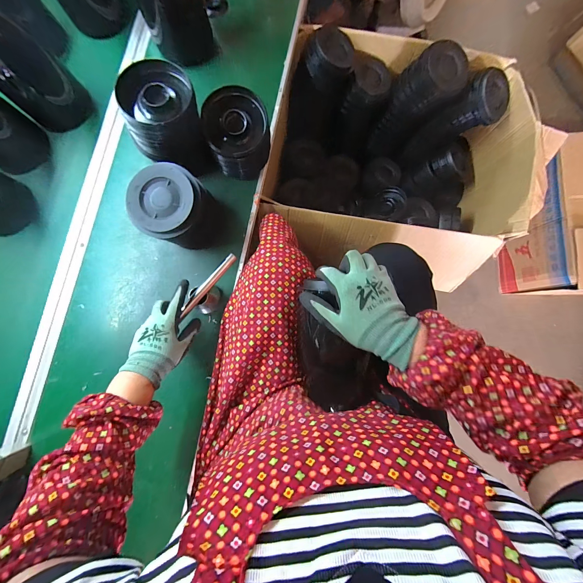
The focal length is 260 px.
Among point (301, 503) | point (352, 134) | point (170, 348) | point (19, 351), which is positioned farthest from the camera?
point (352, 134)

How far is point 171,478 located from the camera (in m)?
0.493

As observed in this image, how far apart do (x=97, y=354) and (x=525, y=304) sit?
5.543ft

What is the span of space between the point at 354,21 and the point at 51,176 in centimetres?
157.4

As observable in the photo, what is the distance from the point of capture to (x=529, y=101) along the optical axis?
0.646m

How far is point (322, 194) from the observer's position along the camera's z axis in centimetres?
85.6

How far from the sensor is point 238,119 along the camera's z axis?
500mm

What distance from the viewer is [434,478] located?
219mm

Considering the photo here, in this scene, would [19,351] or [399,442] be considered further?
[19,351]

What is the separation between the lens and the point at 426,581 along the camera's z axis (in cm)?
16.9

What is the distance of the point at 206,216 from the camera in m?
0.558

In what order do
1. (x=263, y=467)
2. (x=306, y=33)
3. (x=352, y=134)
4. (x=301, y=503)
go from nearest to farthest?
(x=301, y=503)
(x=263, y=467)
(x=306, y=33)
(x=352, y=134)

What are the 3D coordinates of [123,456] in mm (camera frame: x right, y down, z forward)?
(-214, 210, 333)

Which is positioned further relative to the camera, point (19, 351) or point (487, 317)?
point (487, 317)

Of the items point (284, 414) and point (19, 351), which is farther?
point (19, 351)

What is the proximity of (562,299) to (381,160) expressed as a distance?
121.8 centimetres

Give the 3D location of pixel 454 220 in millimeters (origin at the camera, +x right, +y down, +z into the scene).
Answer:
(453, -197, 728)

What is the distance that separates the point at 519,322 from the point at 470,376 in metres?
1.370

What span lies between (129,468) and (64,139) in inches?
27.25

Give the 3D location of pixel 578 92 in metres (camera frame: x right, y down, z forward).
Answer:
(1.525, -1.060, 1.394)

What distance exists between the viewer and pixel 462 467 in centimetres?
22.6

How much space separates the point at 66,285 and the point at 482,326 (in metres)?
1.627

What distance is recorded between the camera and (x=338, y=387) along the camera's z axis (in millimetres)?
396
